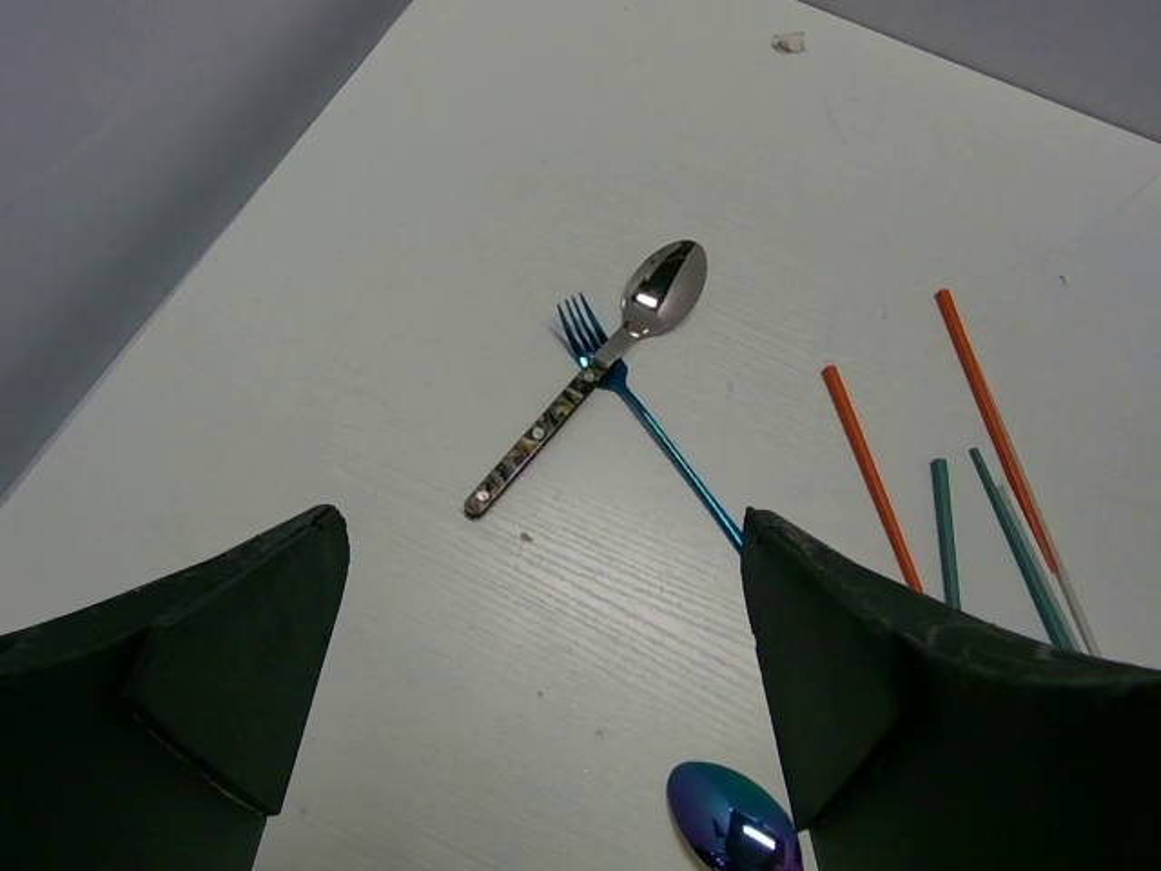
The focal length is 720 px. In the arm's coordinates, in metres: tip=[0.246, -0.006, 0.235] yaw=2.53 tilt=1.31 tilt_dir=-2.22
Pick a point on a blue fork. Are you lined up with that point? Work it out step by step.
Blue fork: pixel (586, 336)
Going straight down, the gripper lands at: (499, 659)
Error right in the picture ≈ 0.044 m
Error up in the picture ≈ 0.186 m
Picture right, in the arm's axes = (cos(yaw), sin(yaw)) = (cos(2.53), sin(2.53)) = (-0.819, 0.574)
Picture up, in the arm's axes = (-sin(yaw), cos(yaw)) = (-0.574, -0.819)
Move = error right × picture right + error up × picture up = 0.044 × (-0.819, 0.574) + 0.186 × (-0.574, -0.819) = (-0.143, -0.127) m
New position = tip + move = (0.246, -0.006) + (-0.143, -0.127) = (0.103, -0.133) m
Length of the move = √((-0.143)² + (-0.127)²) = 0.191 m
Lined up (within 0.02 m)? 0.191 ≥ 0.02, so no
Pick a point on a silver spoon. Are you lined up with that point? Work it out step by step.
Silver spoon: pixel (663, 291)
Going straight down, the gripper lands at: (499, 659)
Error right in the picture ≈ 0.087 m
Error up in the picture ≈ 0.209 m
Picture right, in the arm's axes = (cos(yaw), sin(yaw)) = (cos(2.53), sin(2.53)) = (-0.819, 0.574)
Picture up, in the arm's axes = (-sin(yaw), cos(yaw)) = (-0.574, -0.819)
Move = error right × picture right + error up × picture up = 0.087 × (-0.819, 0.574) + 0.209 × (-0.574, -0.819) = (-0.191, -0.121) m
New position = tip + move = (0.246, -0.006) + (-0.191, -0.121) = (0.055, -0.127) m
Length of the move = √((-0.191)² + (-0.121)²) = 0.226 m
Lined up (within 0.02 m)? 0.226 ≥ 0.02, so no
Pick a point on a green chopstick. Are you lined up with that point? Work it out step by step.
Green chopstick: pixel (1038, 588)
Going straight down, the gripper lands at: (499, 659)
Error right in the picture ≈ 0.300 m
Error up in the picture ≈ 0.041 m
Picture right, in the arm's axes = (cos(yaw), sin(yaw)) = (cos(2.53), sin(2.53)) = (-0.819, 0.574)
Picture up, in the arm's axes = (-sin(yaw), cos(yaw)) = (-0.574, -0.819)
Move = error right × picture right + error up × picture up = 0.300 × (-0.819, 0.574) + 0.041 × (-0.574, -0.819) = (-0.269, 0.139) m
New position = tip + move = (0.246, -0.006) + (-0.269, 0.139) = (-0.023, 0.133) m
Length of the move = √((-0.269)² + 0.139²) = 0.303 m
Lined up (within 0.02 m)? 0.303 ≥ 0.02, so no
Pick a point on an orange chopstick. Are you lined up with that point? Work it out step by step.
Orange chopstick: pixel (831, 376)
Going straight down, the gripper lands at: (499, 659)
Error right in the picture ≈ 0.194 m
Error up in the picture ≈ 0.167 m
Picture right, in the arm's axes = (cos(yaw), sin(yaw)) = (cos(2.53), sin(2.53)) = (-0.819, 0.574)
Picture up, in the arm's axes = (-sin(yaw), cos(yaw)) = (-0.574, -0.819)
Move = error right × picture right + error up × picture up = 0.194 × (-0.819, 0.574) + 0.167 × (-0.574, -0.819) = (-0.255, -0.025) m
New position = tip + move = (0.246, -0.006) + (-0.255, -0.025) = (-0.009, -0.031) m
Length of the move = √((-0.255)² + (-0.025)²) = 0.256 m
Lined up (within 0.02 m)? 0.256 ≥ 0.02, so no
